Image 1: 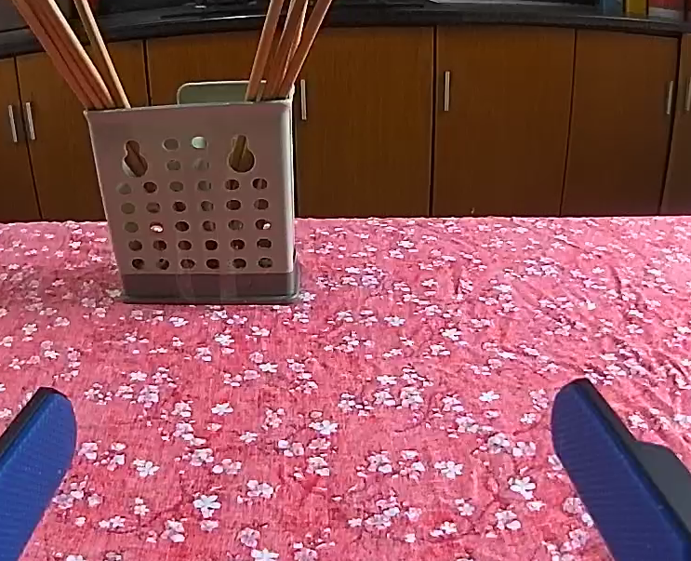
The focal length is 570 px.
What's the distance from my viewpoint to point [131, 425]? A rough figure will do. 287 mm
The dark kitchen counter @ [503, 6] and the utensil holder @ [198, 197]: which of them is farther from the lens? the dark kitchen counter
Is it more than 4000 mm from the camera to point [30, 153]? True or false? false
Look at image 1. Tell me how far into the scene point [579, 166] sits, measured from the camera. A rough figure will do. 1608 mm
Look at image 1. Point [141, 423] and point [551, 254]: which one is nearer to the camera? point [141, 423]
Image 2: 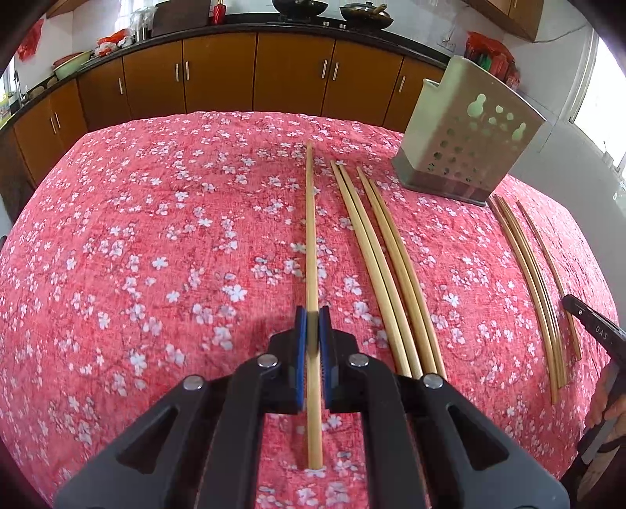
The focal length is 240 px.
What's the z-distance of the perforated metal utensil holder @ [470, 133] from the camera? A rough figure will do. 163 mm
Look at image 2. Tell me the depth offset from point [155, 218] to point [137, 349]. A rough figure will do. -54 mm
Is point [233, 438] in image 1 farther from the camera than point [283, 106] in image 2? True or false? false
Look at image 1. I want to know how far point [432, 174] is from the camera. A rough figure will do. 1583 mm
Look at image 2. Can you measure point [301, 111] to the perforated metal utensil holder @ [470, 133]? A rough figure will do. 1226 mm
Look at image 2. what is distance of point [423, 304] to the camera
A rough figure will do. 143 mm
